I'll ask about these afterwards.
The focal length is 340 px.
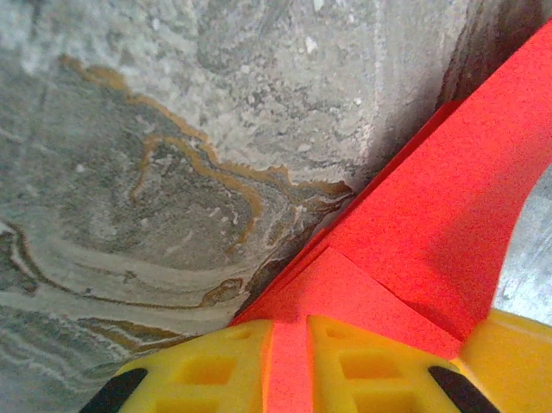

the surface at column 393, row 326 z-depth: 12.1 cm
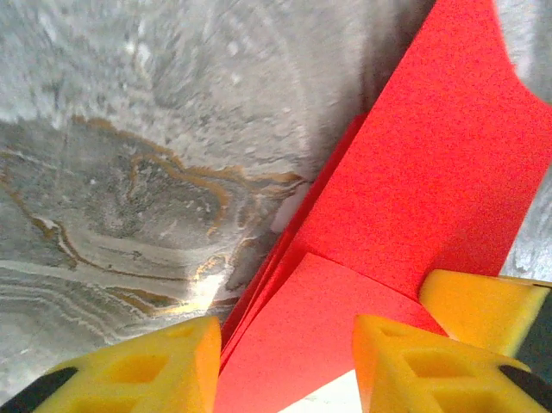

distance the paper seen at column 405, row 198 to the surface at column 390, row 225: 1.1 cm
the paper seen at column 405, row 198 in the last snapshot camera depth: 12.4 cm
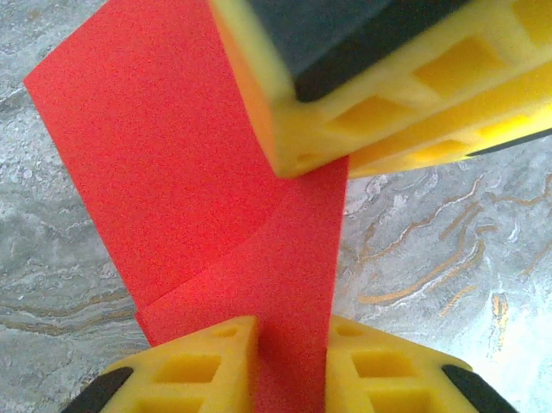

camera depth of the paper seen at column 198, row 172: 13.4 cm
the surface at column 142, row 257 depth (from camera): 12.9 cm
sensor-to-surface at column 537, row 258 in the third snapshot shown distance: 12.6 cm
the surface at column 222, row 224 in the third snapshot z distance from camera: 12.7 cm
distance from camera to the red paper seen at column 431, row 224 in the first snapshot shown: 10.6 cm
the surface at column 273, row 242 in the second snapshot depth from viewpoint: 11.1 cm
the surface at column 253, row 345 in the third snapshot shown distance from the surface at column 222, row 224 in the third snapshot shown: 5.6 cm
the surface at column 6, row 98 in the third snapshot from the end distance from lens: 4.0 cm
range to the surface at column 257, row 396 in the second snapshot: 12.4 cm
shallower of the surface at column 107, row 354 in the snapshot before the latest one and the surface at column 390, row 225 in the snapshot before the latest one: the surface at column 107, row 354 in the snapshot before the latest one
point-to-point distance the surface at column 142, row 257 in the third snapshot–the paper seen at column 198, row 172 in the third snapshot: 3.9 cm
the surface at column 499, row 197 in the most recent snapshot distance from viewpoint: 13.3 cm
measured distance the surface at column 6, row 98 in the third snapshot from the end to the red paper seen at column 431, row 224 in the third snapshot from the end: 10.6 cm
